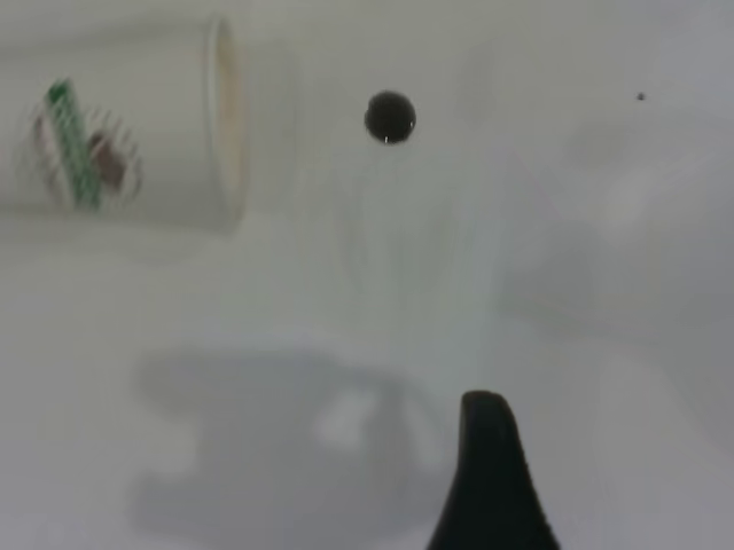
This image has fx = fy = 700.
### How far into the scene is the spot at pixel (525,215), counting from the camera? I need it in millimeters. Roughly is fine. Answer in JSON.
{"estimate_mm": 388}

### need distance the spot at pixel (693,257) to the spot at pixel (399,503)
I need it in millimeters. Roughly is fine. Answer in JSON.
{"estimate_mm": 214}

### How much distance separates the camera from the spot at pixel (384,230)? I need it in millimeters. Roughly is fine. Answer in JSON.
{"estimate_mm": 374}

